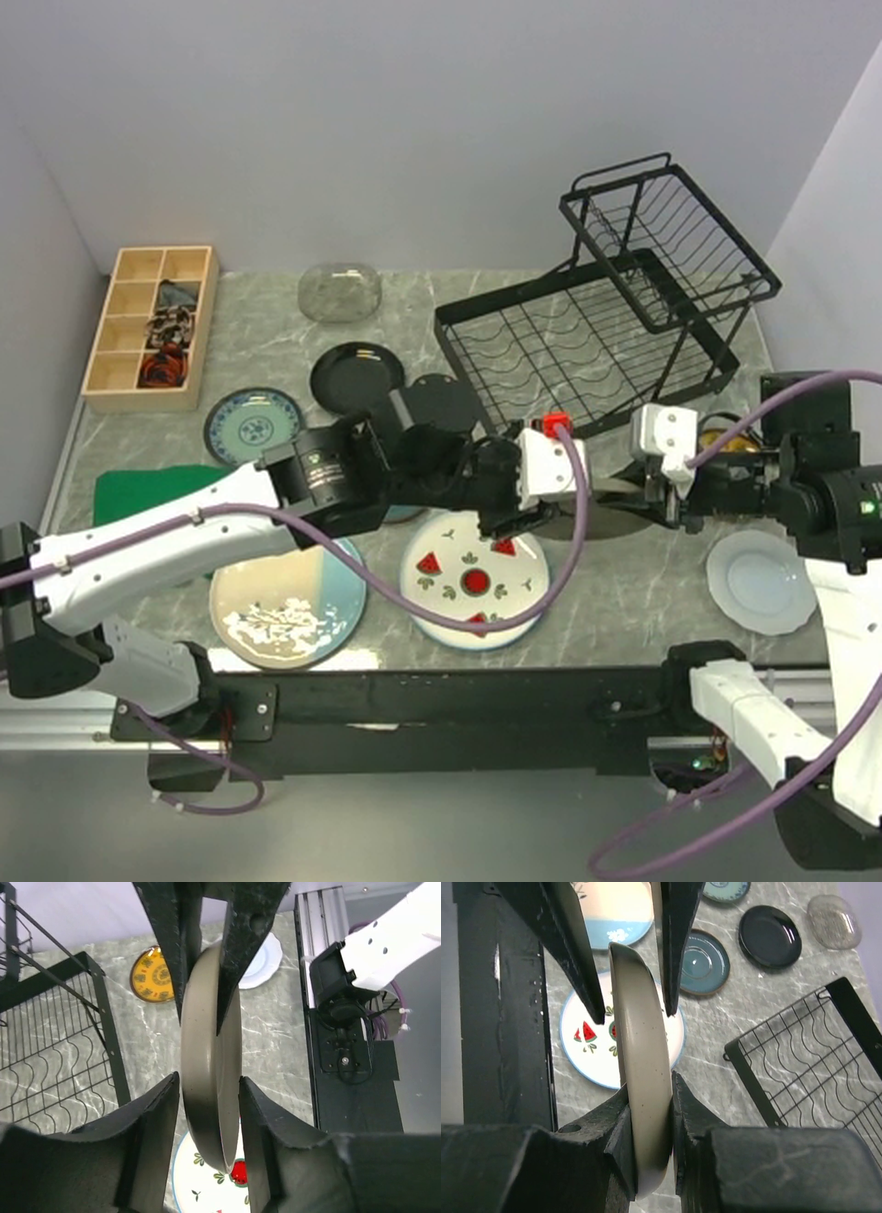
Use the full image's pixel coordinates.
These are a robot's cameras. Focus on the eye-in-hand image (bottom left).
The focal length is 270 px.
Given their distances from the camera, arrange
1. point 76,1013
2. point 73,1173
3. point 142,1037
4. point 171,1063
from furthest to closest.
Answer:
1. point 76,1013
2. point 142,1037
3. point 171,1063
4. point 73,1173

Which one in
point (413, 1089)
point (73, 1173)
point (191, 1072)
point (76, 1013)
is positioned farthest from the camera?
point (76, 1013)

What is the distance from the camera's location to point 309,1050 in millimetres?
460

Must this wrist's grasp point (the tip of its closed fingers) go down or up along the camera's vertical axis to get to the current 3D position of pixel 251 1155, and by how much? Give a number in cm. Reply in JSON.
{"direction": "down", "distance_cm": 1.8}

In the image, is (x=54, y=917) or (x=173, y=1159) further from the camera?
(x=54, y=917)

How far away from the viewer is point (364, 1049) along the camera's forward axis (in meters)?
0.430

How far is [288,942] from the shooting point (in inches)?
21.31

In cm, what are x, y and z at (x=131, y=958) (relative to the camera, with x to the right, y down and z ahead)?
(-20.3, -21.0, 62.1)

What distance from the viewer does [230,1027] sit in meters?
0.215

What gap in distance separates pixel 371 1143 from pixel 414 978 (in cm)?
54.6

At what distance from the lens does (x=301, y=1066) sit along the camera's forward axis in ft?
1.492

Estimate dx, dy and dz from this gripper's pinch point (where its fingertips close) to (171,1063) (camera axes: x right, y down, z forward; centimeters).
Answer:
(-8.5, 0.8, 36.1)

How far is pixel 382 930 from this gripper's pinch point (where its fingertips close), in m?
0.272

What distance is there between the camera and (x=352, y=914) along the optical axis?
1.727 feet

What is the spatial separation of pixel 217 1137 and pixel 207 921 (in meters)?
0.593

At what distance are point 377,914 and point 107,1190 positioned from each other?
63.3cm

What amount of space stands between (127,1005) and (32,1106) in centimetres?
27.7

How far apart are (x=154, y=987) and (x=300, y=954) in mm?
305

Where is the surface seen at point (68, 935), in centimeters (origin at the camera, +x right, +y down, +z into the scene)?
(-38.6, -29.1, 68.2)

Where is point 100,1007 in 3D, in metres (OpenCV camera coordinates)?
(-0.229, -0.079, 0.516)

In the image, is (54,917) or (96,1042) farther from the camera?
(54,917)

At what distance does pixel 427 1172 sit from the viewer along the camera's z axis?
3.1cm

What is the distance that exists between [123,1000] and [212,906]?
28.2 cm

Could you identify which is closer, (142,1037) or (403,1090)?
(403,1090)

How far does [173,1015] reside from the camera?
1.784 ft

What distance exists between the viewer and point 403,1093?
0.405 m

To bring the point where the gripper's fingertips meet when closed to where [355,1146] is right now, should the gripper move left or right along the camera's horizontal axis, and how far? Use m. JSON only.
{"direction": "right", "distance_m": 0.023}
